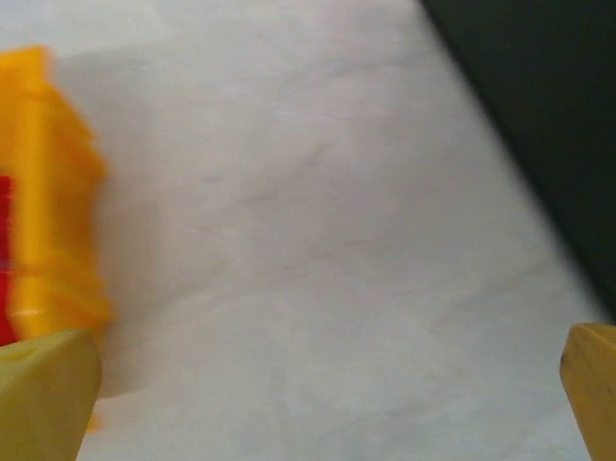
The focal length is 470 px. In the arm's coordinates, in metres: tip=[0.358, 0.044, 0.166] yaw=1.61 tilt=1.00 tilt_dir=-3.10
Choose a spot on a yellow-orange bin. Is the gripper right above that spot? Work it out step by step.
Yellow-orange bin: at (8, 117)
Where the gripper would land: (332, 412)
Gap right in the image ~ -0.180 m
Gap up in the image ~ 0.147 m
Image right, in the arm's axes = (cos(yaw), sin(yaw)) = (cos(1.61), sin(1.61)) = (-0.039, 0.999)
Image up, in the arm's axes = (-sin(yaw), cos(yaw)) = (-0.999, -0.039)
Move = gap right * image right + gap up * image up = -0.180 * (-0.039, 0.999) + 0.147 * (-0.999, -0.039) = (-0.140, -0.186) m
New position = tip + move = (0.358, 0.044) + (-0.140, -0.186) = (0.218, -0.142) m
Length of the move = sqrt((-0.140)**2 + (-0.186)**2) = 0.233 m
Lined up (within 0.02 m)? 0.233 >= 0.02, so no
